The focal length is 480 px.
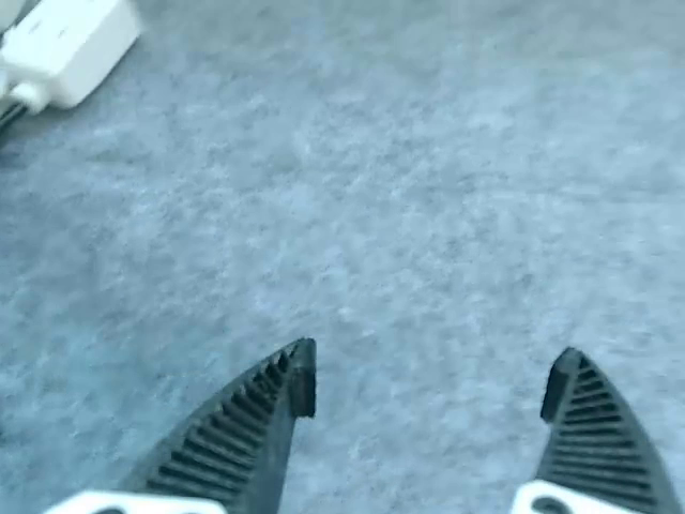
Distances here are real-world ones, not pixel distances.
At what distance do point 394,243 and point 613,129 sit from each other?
115 mm

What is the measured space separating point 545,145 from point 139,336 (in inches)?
6.91

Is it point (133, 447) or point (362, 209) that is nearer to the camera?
point (133, 447)

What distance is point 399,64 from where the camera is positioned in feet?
0.700

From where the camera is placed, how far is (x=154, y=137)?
18.8 cm

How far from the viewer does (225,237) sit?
176 millimetres

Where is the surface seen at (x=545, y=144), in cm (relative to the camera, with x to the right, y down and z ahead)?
(8.1, -4.8, 20.6)

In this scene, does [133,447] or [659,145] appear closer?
[133,447]

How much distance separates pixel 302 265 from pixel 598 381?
10.4 centimetres

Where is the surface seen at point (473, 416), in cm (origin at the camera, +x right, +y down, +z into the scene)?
(4.0, 5.4, 16.4)

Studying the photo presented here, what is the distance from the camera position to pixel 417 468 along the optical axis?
0.156 m

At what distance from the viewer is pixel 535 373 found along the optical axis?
0.171 m

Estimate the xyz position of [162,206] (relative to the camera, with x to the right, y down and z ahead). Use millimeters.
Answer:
(-71, -19, 178)

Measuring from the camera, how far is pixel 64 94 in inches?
7.24

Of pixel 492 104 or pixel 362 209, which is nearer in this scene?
pixel 362 209

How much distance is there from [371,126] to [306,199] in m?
0.044

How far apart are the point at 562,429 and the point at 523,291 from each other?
0.095 m

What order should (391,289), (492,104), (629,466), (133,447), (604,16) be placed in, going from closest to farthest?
(629,466), (133,447), (391,289), (492,104), (604,16)

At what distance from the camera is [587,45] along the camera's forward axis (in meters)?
0.229

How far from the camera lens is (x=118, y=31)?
192 mm

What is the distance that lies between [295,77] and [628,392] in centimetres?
17.7

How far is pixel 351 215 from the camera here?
185mm

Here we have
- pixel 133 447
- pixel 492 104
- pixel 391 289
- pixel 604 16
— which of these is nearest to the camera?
pixel 133 447
